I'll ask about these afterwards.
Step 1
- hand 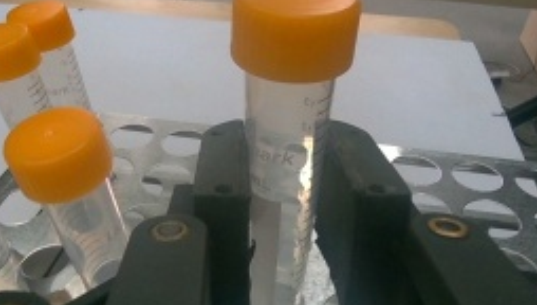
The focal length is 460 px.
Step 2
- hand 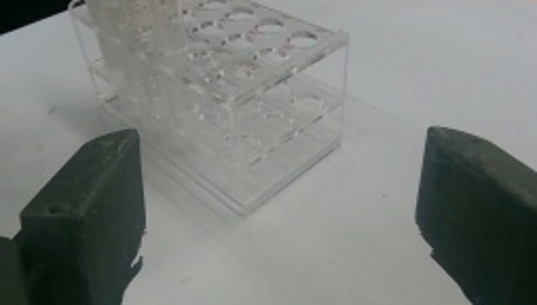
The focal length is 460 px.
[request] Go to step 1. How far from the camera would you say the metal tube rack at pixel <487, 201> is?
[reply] 6.8 inches.
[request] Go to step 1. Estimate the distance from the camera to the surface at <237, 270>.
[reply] 3.1 inches.
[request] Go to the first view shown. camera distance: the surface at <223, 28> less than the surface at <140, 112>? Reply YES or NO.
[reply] NO.
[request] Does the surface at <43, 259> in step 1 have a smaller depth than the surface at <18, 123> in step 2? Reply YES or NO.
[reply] YES.
